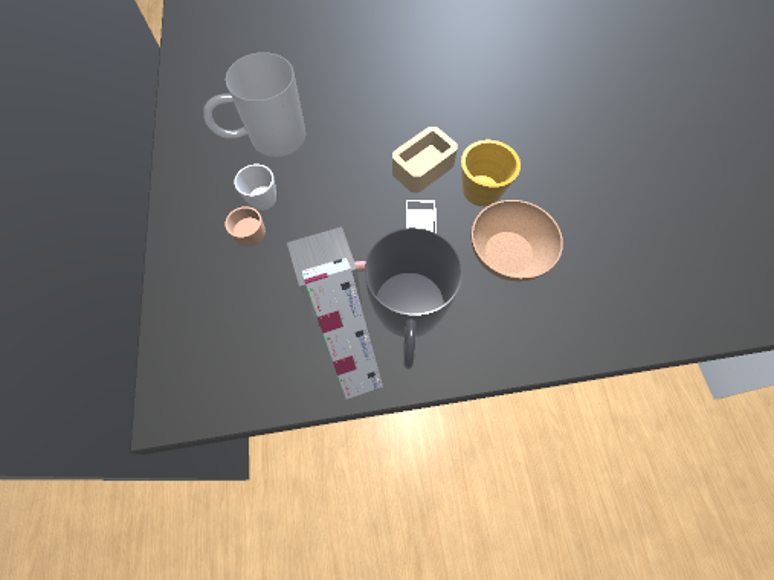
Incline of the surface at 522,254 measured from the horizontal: 0 deg
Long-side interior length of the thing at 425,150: 62 millimetres
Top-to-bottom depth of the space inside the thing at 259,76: 92 millimetres
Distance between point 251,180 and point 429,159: 236 millimetres
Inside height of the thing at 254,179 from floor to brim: 36 millimetres
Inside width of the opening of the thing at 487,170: 62 millimetres
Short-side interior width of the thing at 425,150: 36 millimetres
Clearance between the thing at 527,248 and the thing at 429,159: 89 millimetres
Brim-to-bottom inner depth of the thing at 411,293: 88 millimetres
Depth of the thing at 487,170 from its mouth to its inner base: 51 millimetres
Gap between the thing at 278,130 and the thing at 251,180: 45 millimetres
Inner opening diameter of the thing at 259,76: 79 millimetres
